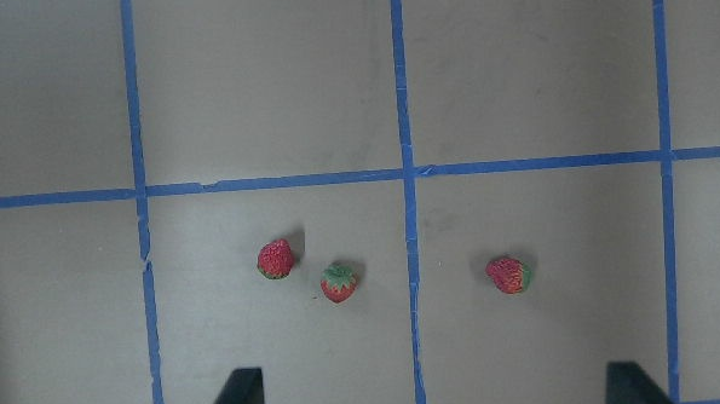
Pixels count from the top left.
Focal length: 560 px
Query: how far away is the strawberry at pixel (340, 282) from the camera in this shot
Answer in inches. Roughly is fine. Say it as you would aloud.
Result: Nineteen inches.
Query: How much left-right adjustment before the fingers are lined up with the strawberry at pixel (340, 282)? Answer in inches. Roughly is fine. Say it as you would aloud.
Result: Two inches to the left.
